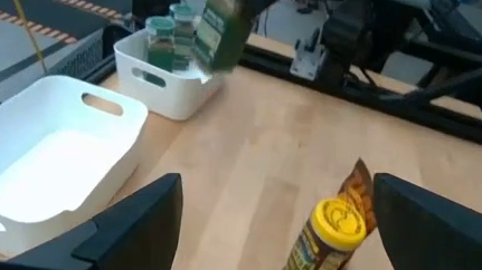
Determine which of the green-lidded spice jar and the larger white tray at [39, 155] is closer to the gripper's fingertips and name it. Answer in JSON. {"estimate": "green-lidded spice jar"}
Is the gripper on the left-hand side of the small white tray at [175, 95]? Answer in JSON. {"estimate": false}
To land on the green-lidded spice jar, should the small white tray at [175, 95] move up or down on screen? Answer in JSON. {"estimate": "up"}
